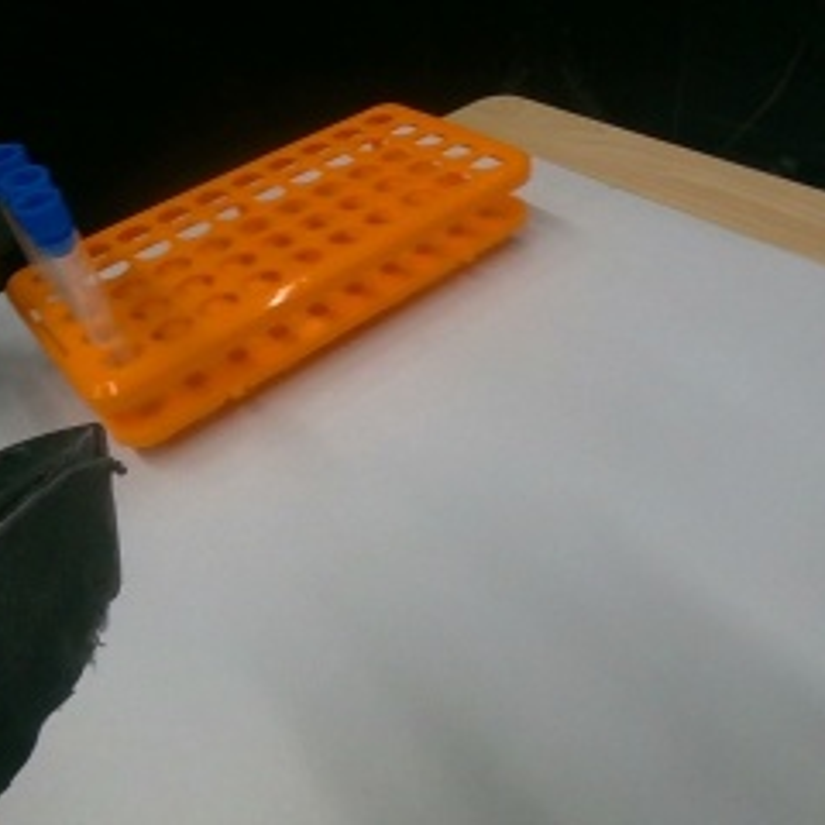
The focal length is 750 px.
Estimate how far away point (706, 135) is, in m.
1.419
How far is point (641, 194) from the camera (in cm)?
46.4
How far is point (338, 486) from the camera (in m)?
0.299
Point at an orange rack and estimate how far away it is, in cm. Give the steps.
Pixel: (259, 266)
Edge pixels: (64, 370), (506, 148)
Apparent span = √((506 - 64)² + (370 - 148)²) = 495 px
Real span ≈ 23.9 cm
Distance from the camera = focal length × real span / apparent span = 750 × 23.9 / 495 = 36.2 cm
